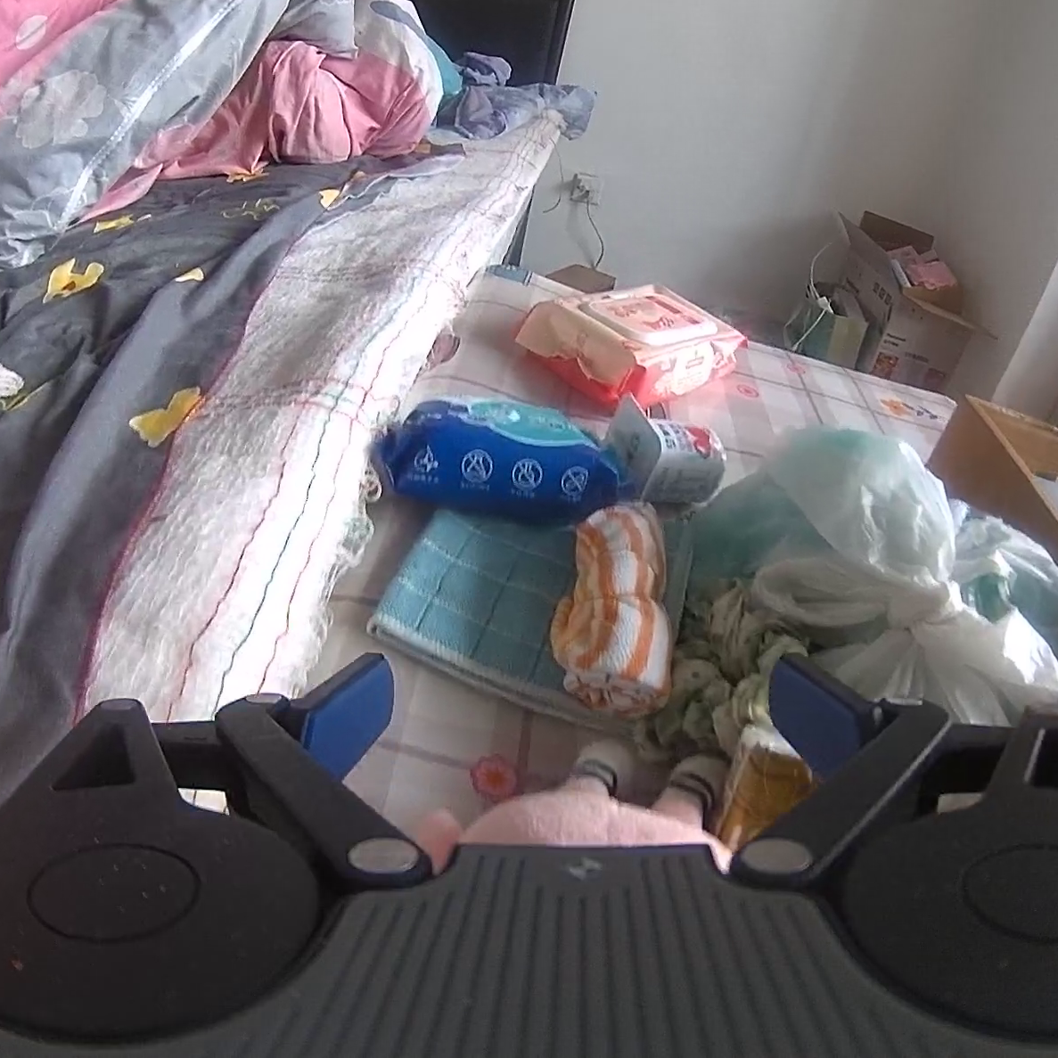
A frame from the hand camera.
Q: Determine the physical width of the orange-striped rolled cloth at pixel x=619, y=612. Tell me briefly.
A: Looks like 5.1 centimetres.
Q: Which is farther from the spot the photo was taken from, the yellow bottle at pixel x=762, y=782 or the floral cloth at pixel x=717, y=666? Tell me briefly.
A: The floral cloth sits farther back.
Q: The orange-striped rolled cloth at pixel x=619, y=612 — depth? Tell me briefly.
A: It's roughly 28.3 centimetres from the lens.
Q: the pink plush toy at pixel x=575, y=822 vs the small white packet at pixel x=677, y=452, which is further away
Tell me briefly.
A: The more distant is the small white packet.
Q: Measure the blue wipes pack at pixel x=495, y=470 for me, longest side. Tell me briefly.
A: 13.3 centimetres, roughly.
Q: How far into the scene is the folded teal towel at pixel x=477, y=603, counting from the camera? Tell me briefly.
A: I'd estimate 32.0 centimetres.
